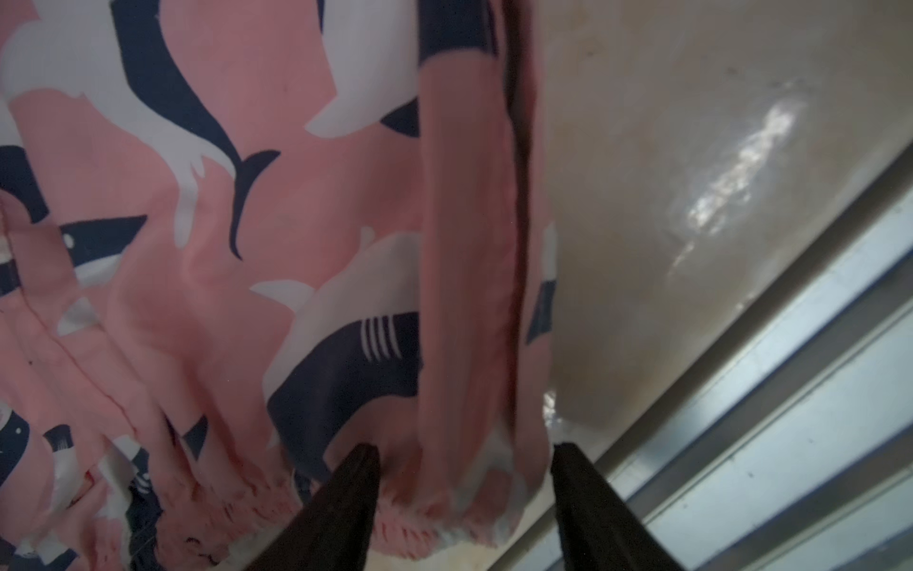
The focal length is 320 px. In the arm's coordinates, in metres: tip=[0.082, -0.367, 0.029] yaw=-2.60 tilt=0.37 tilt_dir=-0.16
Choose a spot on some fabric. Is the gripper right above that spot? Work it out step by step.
Fabric: at (277, 231)
Spot straight below the gripper: (475, 421)
Offset right in the picture ≈ -0.071 m
Offset up in the picture ≈ 0.062 m
Picture right, in the arm's axes = (cos(yaw), sin(yaw)) = (cos(-2.60), sin(-2.60)) = (-0.857, -0.516)
Picture up, in the arm's axes = (-sin(yaw), cos(yaw)) = (0.516, -0.857)
Move = offset right × picture right + offset up × picture up = -0.071 × (-0.857, -0.516) + 0.062 × (0.516, -0.857) = (0.093, -0.016) m
Target = tip + move = (0.082, -0.367) + (0.093, -0.016) = (0.175, -0.383) m
Length of the move = √(0.093² + (-0.016)²) = 0.094 m
Lined up (within 0.02 m)? 0.094 ≥ 0.02, so no
